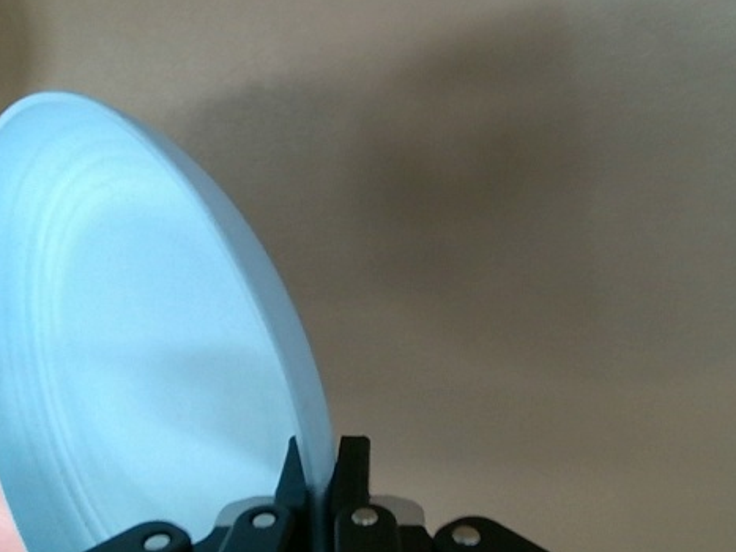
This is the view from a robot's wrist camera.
measured depth of the blue plate near (130, 339) ... 8.3 in
range to the point at (170, 265) ... 7.4 in
the point at (645, 123) depth estimate ... 11.3 in
